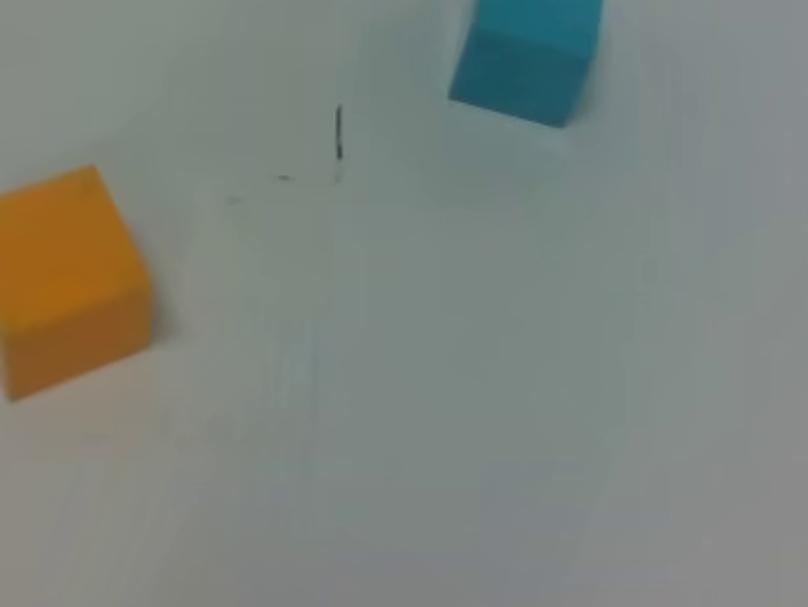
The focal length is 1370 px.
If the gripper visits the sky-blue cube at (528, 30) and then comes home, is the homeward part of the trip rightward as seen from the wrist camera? no
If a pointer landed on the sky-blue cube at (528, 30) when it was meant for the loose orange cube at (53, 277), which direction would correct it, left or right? left
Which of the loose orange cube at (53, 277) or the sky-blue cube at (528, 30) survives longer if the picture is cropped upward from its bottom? the sky-blue cube
